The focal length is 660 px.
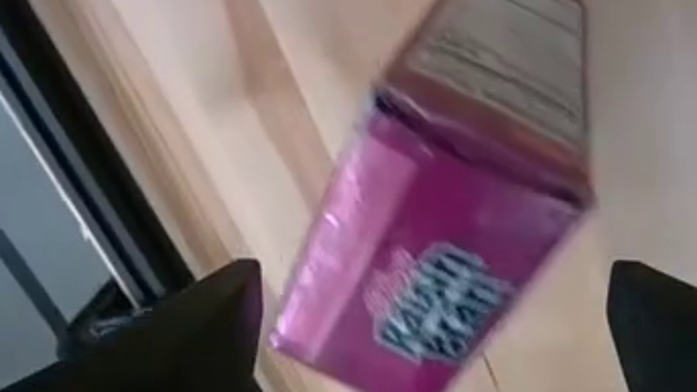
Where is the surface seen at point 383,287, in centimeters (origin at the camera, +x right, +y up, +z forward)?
(0.7, -1.8, 12.9)

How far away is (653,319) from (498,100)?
0.163ft

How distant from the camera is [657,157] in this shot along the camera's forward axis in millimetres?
219

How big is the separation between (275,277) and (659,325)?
0.229 meters

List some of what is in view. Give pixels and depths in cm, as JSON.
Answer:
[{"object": "pink cereal box", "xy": [441, 242], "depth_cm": 12.0}]

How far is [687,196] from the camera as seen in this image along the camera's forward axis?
22.2 cm

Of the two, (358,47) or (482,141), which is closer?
(482,141)

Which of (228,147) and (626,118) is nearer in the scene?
(626,118)

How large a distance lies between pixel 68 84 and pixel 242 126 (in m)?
0.077

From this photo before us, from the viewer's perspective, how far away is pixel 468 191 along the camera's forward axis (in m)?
0.113

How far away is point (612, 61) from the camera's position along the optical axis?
0.209 m

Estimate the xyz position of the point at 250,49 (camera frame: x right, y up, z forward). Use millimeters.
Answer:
(-36, 56, 251)

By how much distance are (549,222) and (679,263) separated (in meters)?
0.151

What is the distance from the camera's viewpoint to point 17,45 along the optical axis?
0.267m

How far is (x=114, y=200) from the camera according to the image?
29.2 centimetres

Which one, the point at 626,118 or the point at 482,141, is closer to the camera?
the point at 482,141

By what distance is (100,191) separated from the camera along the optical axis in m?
0.288

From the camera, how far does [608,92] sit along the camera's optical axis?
8.44 inches
